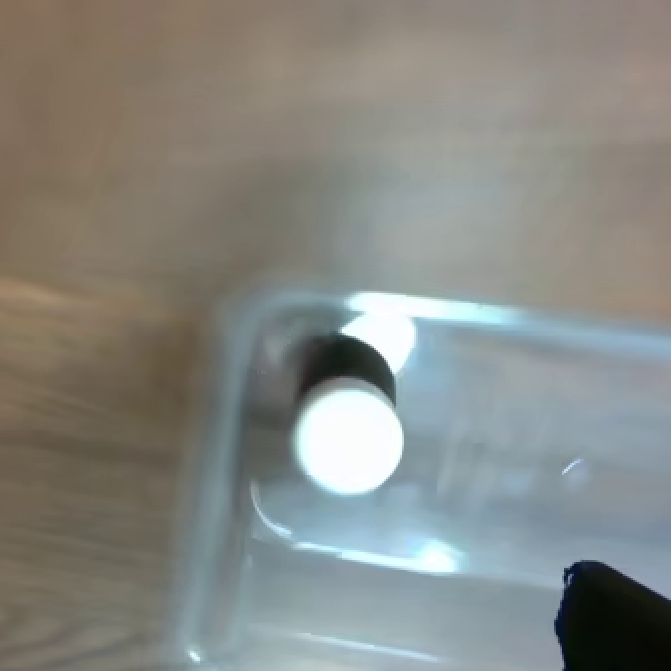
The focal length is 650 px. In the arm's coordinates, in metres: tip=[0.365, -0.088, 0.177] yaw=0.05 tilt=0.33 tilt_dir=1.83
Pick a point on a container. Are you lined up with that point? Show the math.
Container: at (664, 454)
Where the gripper would land: (277, 377)
Offset right in the picture ≈ 0.166 m
Offset up in the picture ≈ -0.028 m
Picture right, in the arm's axes = (cos(yaw), sin(yaw)) = (cos(0.05), sin(0.05)) = (0.999, 0.050)
Picture up, in the arm's axes = (-sin(yaw), cos(yaw)) = (-0.050, 0.999)
Move = offset right * picture right + offset up * picture up = 0.166 * (0.999, 0.050) + (-0.028) * (-0.050, 0.999) = (0.167, -0.020) m
New position = tip + move = (0.365, -0.088) + (0.167, -0.020) = (0.532, -0.108) m
Distance to move = sqrt(0.167^2 + (-0.020)^2) = 0.168 m
Lined up (within 0.02 m)? 0.168 >= 0.02, so no
